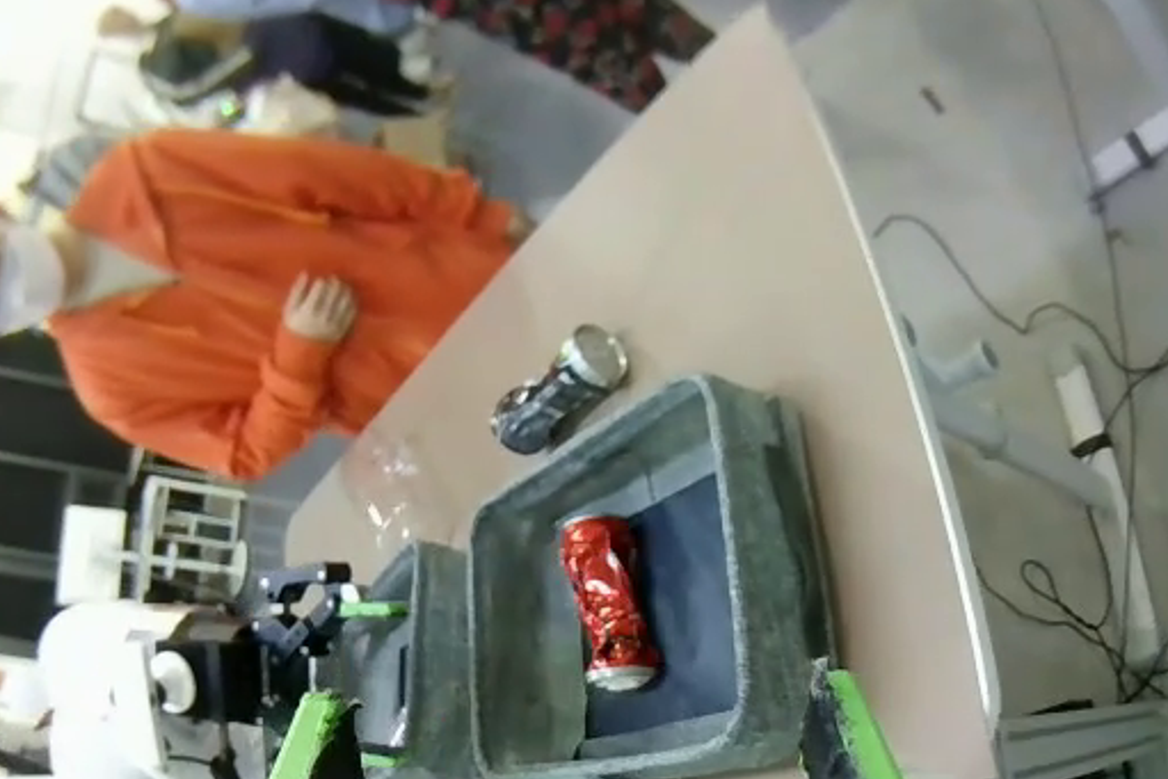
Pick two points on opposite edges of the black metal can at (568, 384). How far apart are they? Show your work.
True size ≈ 13.8 cm
Edge pixels: (503, 446), (618, 339)
Size in pixels = sqrt((618 - 503)^2 + (446 - 339)^2) = 157 px
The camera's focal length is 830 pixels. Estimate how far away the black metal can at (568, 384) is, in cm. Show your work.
Depth = focal length * true size / size in pixels = 830 * 13.8 / 157 = 73.0 cm
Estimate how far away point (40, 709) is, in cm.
444.5
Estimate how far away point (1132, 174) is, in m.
1.035
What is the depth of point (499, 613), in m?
0.664
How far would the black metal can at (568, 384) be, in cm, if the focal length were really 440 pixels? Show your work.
Depth = focal length * true size / size in pixels = 440 * 13.8 / 157 = 38.7 cm
